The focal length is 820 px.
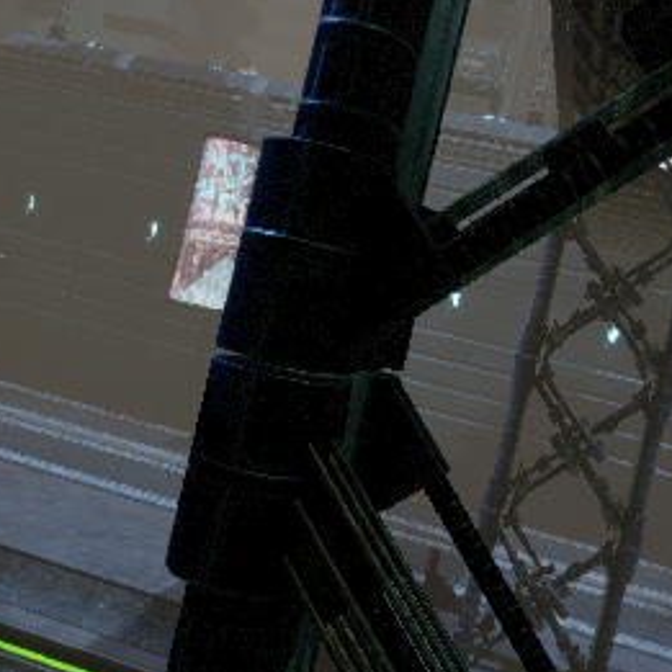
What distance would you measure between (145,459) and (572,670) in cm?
1563

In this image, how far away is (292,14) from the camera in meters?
77.4

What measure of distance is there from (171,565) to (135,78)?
1329 inches

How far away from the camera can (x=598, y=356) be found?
2800 cm

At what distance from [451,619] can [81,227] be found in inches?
896

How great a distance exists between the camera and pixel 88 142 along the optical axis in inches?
1332

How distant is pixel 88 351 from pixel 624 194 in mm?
22741

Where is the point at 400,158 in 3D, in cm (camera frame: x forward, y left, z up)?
(265, -22, 58)

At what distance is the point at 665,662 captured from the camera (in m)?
18.1

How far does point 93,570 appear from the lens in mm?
16829

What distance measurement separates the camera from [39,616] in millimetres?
15193

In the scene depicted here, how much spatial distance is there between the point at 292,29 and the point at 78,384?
178 feet

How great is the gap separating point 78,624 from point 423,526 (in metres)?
12.2

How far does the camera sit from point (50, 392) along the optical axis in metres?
34.3

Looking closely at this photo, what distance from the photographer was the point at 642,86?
2.86 m

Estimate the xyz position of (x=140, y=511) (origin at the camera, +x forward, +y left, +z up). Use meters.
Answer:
(21.26, 4.79, -4.35)

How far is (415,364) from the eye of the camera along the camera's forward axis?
2964 cm

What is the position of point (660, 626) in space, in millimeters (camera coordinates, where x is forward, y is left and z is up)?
(20567, -8364, -7437)
